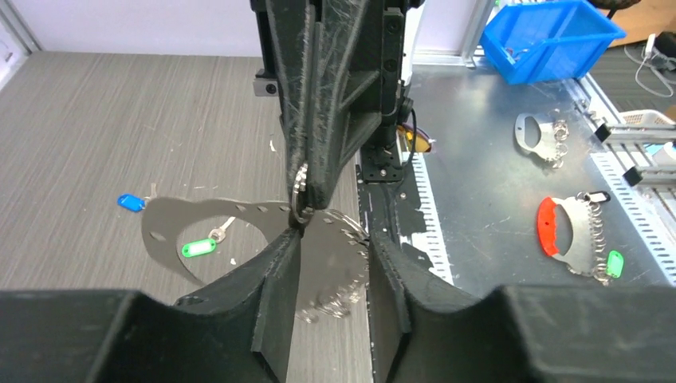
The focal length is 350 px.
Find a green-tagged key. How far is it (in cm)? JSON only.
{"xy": [198, 247], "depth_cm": 50.7}
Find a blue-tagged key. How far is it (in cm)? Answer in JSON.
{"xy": [130, 201], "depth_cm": 54.5}
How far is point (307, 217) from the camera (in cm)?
12.8
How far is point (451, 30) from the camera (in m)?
0.800
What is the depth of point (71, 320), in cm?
3.3
